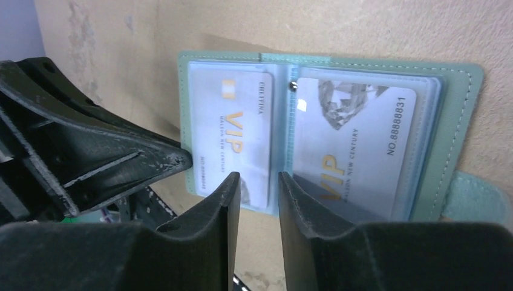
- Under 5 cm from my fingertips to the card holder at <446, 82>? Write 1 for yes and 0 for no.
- 0
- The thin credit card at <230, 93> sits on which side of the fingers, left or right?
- Left
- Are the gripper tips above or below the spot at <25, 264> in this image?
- Above
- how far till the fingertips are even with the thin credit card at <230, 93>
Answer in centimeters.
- 4.0 cm
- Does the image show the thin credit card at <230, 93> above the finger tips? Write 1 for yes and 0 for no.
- 1
